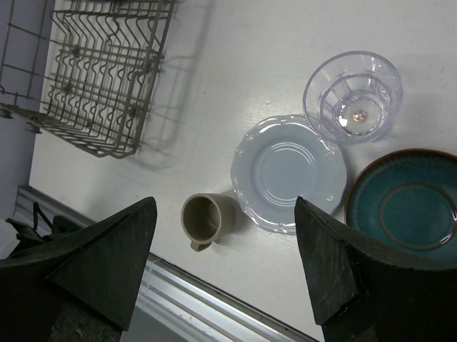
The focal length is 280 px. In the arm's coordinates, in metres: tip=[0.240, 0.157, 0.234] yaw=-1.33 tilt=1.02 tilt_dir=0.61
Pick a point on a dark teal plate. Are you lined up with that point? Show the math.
Dark teal plate: at (402, 199)
Going straight down, the gripper lands at: (324, 191)
Offset right in the picture ≈ 0.081 m
Offset up in the picture ≈ -0.006 m
Picture right, in the arm's axes = (cos(yaw), sin(yaw)) = (cos(-1.33), sin(-1.33)) = (0.238, -0.971)
Picture up, in the arm's axes = (-sin(yaw), cos(yaw)) = (0.971, 0.238)
Move = offset right * picture right + offset up * picture up = 0.081 * (0.238, -0.971) + (-0.006) * (0.971, 0.238) = (0.013, -0.080) m
Target = tip + move = (0.240, 0.157) + (0.013, -0.080) = (0.253, 0.077) m
Distance to move = sqrt(0.013^2 + (-0.080)^2) = 0.081 m
Lined up (within 0.02 m)? 0.081 >= 0.02, so no
